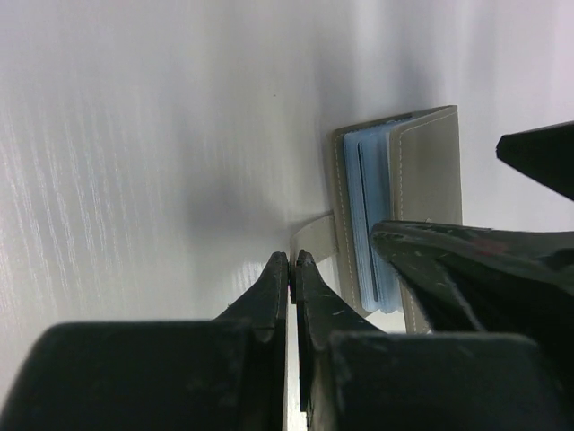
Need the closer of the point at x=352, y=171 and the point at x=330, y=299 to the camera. the point at x=330, y=299
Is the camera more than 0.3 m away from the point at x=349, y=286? no
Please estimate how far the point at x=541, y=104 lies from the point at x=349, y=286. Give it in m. ~0.198 m
